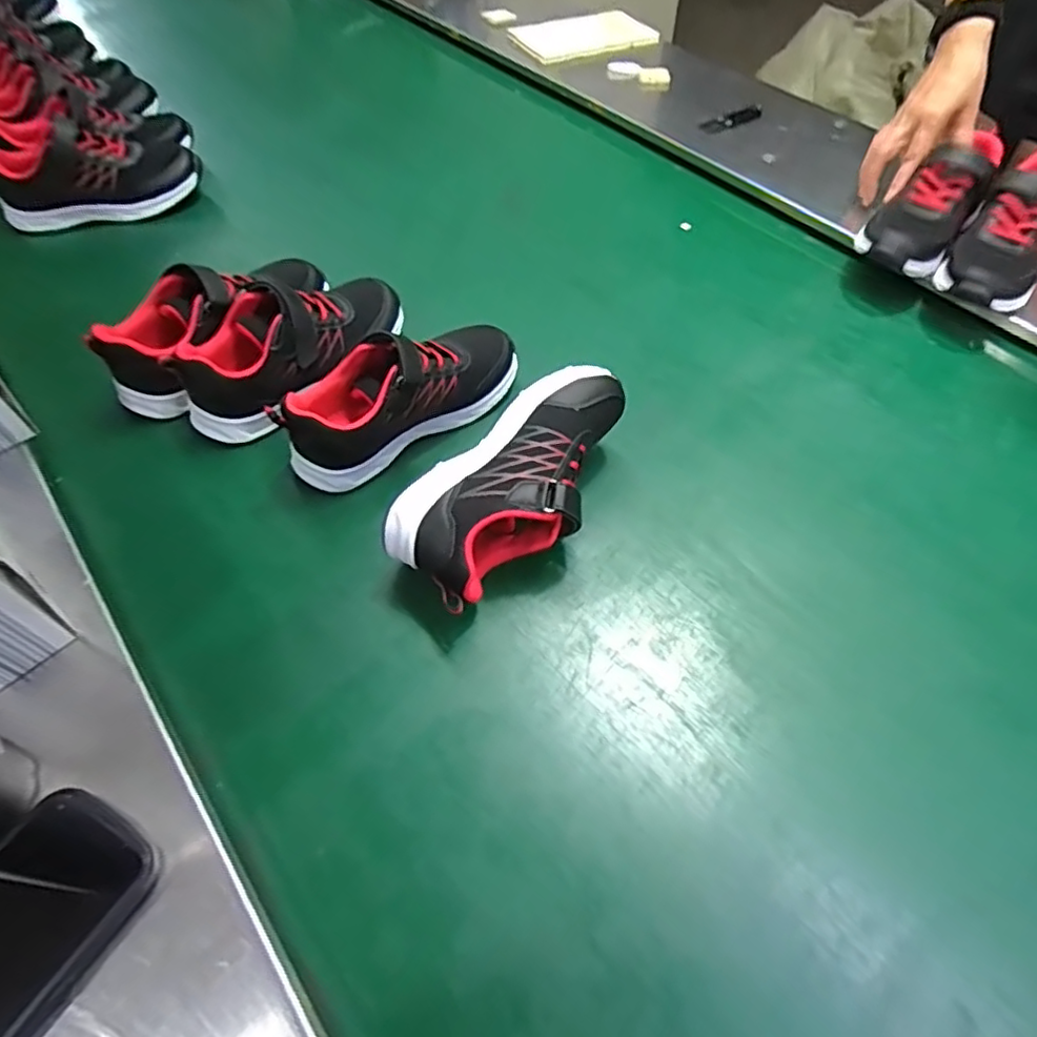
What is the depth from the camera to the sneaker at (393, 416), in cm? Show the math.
Opposite edges: (290, 462), (509, 336)
True span across the line of sight ~ 20.9 cm
Span in pixels = sqrt((509 - 290)**2 + (462 - 336)**2) = 253 px
Focal length ~ 640 px
Distance from the camera = focal length * true span / span in pixels = 640 * 20.9 / 253 = 52.9 cm
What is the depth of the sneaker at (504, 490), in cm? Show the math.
Opposite edges: (397, 561), (617, 378)
True span across the line of sight ~ 20.9 cm
Span in pixels = sqrt((617 - 397)**2 + (561 - 378)**2) = 286 px
Distance from the camera = focal length * true span / span in pixels = 640 * 20.9 / 286 = 46.8 cm
